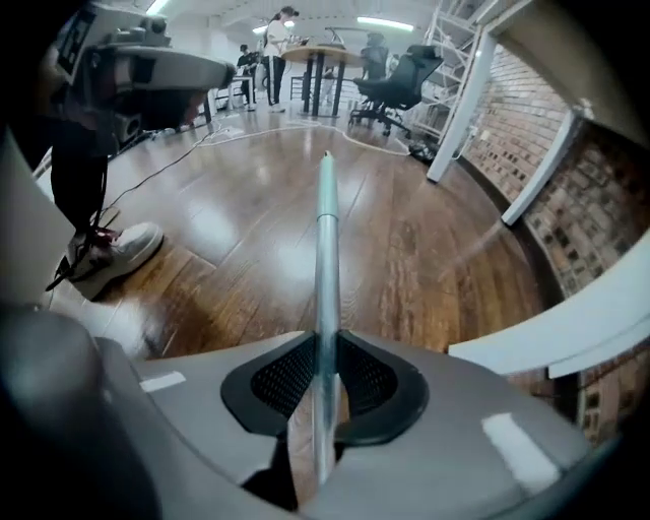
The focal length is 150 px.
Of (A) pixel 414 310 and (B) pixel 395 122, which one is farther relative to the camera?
(B) pixel 395 122

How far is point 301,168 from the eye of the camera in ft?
1.542

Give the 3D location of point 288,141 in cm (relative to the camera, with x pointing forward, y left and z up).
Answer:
(64.4, 19.1, 57.3)

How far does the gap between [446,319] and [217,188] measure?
0.629 meters

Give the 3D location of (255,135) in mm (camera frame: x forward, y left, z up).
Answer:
(691, 411, 694)

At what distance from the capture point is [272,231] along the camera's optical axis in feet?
0.963

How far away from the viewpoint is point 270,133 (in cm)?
73.0

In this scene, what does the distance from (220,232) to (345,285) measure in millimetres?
272

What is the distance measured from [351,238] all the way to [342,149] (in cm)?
57.4

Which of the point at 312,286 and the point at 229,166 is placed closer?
the point at 312,286

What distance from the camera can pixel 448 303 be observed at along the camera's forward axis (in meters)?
0.239

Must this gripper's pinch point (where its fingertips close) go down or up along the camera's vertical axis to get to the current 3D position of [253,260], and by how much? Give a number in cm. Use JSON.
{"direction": "up", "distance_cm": 4.7}

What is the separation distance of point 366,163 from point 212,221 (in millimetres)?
585

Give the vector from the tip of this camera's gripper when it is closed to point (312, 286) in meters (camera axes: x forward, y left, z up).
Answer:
(0.129, 0.017, 0.007)

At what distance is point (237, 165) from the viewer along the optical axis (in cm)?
45.8

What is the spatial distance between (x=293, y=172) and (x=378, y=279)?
0.414 m

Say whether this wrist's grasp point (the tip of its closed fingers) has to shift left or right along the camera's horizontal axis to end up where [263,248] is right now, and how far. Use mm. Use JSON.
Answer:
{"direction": "left", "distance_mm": 110}

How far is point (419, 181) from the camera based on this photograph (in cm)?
54.4

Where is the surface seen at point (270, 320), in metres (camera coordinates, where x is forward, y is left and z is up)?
(0.199, 0.080, -0.089)

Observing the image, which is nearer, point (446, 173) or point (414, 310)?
point (414, 310)

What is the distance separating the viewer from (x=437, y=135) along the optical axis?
1.592m

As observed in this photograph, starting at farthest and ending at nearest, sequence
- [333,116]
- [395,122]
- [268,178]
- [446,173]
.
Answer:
[333,116] > [395,122] > [446,173] > [268,178]

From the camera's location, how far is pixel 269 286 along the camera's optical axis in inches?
8.97

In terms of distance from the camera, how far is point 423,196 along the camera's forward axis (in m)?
0.464

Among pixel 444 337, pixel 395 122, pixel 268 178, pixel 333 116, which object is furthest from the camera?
pixel 333 116

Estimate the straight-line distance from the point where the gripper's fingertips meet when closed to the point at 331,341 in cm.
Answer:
1.5

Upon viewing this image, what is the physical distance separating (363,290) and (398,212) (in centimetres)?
25.8
